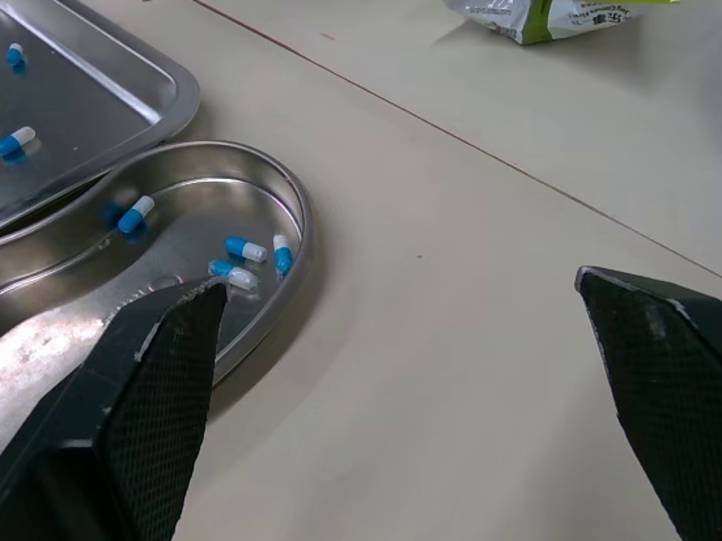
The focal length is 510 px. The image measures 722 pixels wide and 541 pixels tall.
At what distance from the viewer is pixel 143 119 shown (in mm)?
296

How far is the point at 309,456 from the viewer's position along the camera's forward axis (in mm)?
176

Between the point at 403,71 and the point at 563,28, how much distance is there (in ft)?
0.351

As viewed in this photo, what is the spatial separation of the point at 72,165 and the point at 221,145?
0.089m

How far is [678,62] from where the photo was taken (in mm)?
341

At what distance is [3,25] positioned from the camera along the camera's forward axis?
35.8 centimetres

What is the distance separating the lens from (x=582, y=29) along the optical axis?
0.320m

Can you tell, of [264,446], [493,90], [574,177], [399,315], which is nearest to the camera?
[264,446]

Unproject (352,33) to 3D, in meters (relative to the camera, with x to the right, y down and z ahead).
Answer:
(-0.006, -0.169, 0.357)

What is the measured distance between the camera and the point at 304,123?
0.292 m

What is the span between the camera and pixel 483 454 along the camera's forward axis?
178 mm

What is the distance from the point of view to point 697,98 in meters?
0.318

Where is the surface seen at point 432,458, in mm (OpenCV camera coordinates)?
(24, 65, 178)

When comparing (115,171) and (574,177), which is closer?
(115,171)

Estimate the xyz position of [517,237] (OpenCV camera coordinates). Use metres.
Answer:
(0.074, -0.016, 0.243)

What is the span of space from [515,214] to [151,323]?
21.2cm

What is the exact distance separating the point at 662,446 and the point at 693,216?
0.224 m

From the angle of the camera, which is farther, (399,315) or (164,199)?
(164,199)

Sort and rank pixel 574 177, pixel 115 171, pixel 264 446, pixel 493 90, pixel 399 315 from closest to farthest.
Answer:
pixel 264 446, pixel 399 315, pixel 115 171, pixel 574 177, pixel 493 90

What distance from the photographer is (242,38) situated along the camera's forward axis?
13.73 inches

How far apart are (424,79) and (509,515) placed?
25.7 centimetres

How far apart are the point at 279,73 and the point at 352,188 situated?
0.385 feet

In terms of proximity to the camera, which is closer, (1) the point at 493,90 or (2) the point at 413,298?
(2) the point at 413,298
